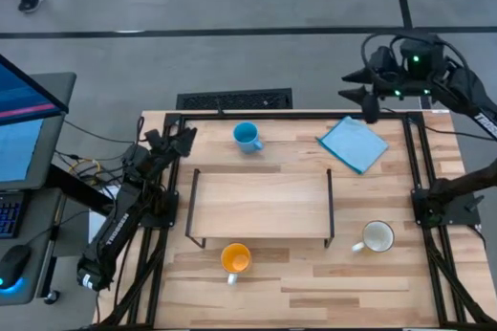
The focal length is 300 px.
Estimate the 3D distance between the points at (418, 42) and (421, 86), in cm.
9.2
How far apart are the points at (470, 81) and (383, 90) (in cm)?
16.5
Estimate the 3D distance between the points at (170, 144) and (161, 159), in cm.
6.2
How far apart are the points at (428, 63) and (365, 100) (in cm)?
13.6
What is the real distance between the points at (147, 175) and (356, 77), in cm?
63.3
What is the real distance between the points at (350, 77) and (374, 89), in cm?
8.8
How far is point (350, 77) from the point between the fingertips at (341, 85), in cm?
2.8
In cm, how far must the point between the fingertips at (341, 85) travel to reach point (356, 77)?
3.9
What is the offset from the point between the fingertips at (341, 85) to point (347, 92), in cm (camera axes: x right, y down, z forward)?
0.8, 2.3, -3.2
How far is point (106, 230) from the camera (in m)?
0.806
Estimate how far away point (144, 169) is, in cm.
83.9
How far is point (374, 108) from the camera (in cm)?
63.4
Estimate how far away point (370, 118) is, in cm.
65.7
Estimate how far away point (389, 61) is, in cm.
63.3
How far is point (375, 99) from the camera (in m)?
0.643
